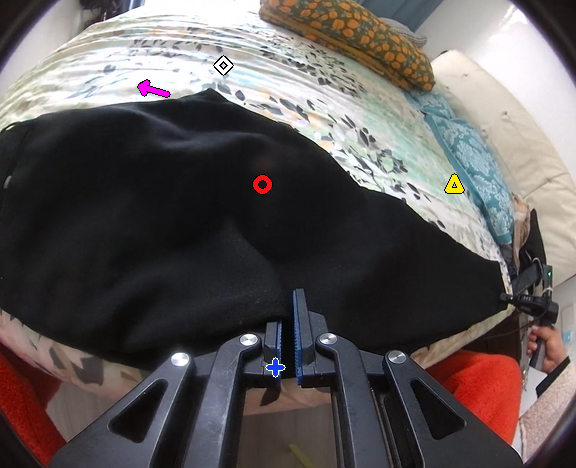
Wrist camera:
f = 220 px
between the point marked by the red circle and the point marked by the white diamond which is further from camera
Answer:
point marked by the white diamond
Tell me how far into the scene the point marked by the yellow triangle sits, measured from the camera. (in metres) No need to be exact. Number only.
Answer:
0.54
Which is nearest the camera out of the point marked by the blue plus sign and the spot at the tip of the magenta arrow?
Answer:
point marked by the blue plus sign
